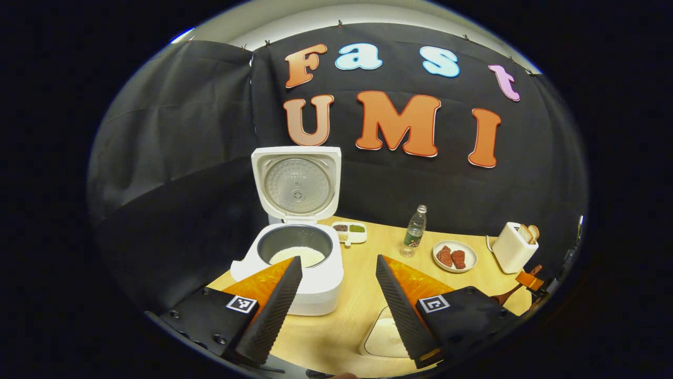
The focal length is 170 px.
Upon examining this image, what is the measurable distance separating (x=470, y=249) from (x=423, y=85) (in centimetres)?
79.0

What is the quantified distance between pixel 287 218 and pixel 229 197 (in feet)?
1.770

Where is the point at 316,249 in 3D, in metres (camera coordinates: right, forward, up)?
(-0.068, 0.533, -0.216)

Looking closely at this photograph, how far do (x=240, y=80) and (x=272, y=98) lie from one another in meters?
0.303

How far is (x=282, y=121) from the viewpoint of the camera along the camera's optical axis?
92.9cm

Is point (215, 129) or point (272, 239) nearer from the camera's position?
point (272, 239)

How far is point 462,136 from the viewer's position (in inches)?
19.20

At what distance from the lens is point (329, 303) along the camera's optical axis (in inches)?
11.11

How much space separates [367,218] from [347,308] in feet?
1.838

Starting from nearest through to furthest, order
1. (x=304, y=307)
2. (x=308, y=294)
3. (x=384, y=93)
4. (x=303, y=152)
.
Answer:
(x=308, y=294) < (x=304, y=307) < (x=303, y=152) < (x=384, y=93)

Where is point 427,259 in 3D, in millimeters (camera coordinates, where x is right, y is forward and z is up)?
(339, 516, -284)

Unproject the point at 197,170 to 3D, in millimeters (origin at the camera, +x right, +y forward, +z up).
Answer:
(-657, 591, 118)

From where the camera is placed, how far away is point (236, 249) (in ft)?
2.908

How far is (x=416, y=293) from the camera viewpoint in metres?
0.076

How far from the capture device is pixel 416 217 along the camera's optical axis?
1.609ft

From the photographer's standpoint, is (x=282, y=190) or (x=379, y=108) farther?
(x=379, y=108)

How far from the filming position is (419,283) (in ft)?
0.284

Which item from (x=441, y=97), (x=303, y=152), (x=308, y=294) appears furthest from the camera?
(x=441, y=97)

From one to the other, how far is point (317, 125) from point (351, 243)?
672mm

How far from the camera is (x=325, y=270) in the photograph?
31.9 cm

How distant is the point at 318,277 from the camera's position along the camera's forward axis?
28.9 cm

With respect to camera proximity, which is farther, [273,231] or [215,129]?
[215,129]

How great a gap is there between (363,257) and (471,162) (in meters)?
0.600
